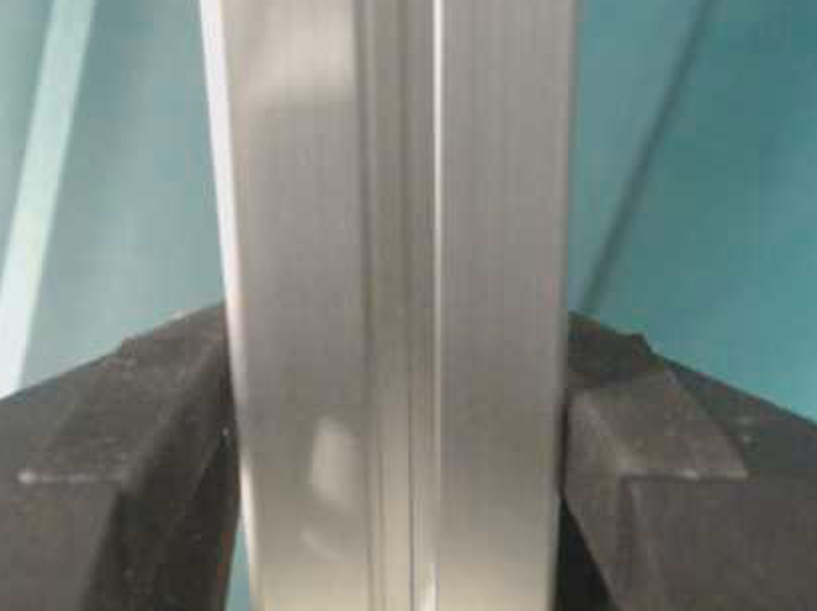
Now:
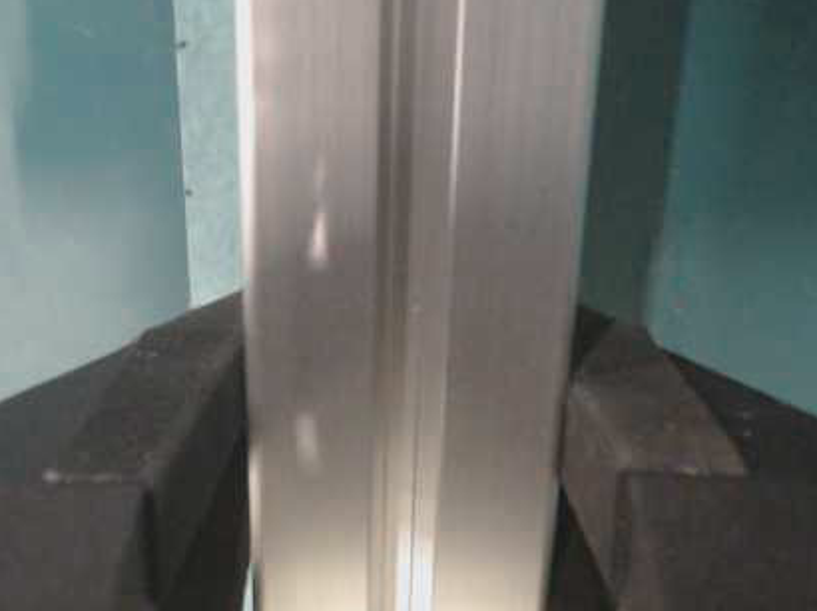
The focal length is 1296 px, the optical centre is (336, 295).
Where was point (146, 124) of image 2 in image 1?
out of view
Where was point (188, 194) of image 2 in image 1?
out of view
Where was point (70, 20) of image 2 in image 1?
out of view
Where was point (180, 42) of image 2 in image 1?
out of view
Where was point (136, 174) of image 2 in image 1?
out of view
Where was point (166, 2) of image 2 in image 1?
out of view
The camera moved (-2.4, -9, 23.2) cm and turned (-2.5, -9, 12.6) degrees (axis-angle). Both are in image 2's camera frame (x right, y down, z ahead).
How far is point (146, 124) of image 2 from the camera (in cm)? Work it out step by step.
Match in image 1: out of view, so can't triangulate
Depth ≈ 16.9 cm
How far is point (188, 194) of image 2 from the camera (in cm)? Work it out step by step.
Match in image 1: out of view, so can't triangulate
Depth ≈ 17.2 cm
